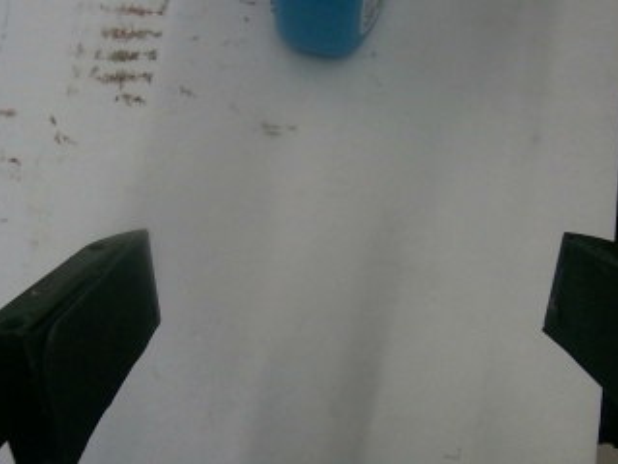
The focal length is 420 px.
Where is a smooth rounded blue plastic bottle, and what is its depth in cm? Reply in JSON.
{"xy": [325, 26], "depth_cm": 17.4}
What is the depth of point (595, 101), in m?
0.20
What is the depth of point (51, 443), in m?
0.06
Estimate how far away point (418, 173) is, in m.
0.19
